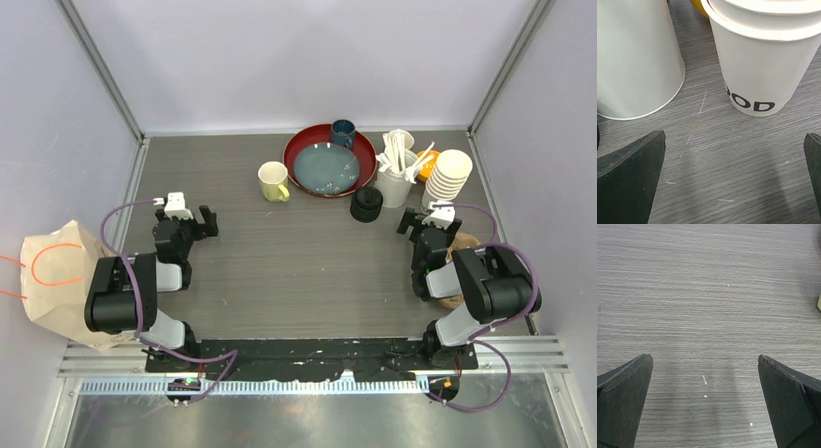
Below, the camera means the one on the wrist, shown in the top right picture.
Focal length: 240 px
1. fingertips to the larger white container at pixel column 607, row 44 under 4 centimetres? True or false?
False
